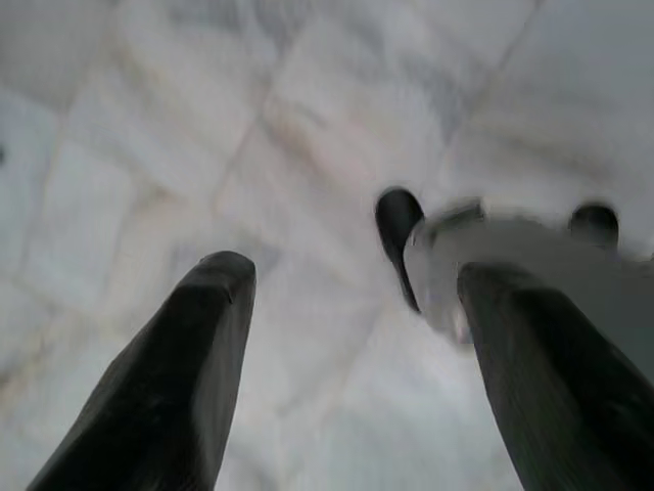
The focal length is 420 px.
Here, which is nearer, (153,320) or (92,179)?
(153,320)

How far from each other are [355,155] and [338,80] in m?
0.115

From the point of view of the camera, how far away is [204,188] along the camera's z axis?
65.1cm

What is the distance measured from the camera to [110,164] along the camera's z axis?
65.8 centimetres

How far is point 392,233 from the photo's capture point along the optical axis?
0.615 m

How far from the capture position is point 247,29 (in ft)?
2.048

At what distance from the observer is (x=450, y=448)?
0.663 meters

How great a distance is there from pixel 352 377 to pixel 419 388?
0.351 ft

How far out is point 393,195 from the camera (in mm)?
625

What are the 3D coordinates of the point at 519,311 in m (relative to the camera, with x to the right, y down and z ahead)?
(0.033, 0.012, 0.074)

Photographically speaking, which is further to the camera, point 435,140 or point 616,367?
point 435,140

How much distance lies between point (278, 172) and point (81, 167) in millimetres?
319

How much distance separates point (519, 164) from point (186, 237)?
522mm

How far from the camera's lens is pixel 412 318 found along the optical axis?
647 mm

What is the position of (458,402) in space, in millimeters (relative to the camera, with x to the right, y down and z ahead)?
(199, 248, 654)

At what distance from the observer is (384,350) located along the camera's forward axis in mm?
654

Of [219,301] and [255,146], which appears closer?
[219,301]

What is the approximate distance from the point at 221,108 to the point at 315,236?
0.797 feet

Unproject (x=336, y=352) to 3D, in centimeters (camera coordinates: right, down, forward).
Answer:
(0.8, 17.0, 66.0)

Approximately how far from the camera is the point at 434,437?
2.173 ft

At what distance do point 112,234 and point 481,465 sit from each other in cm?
69.6
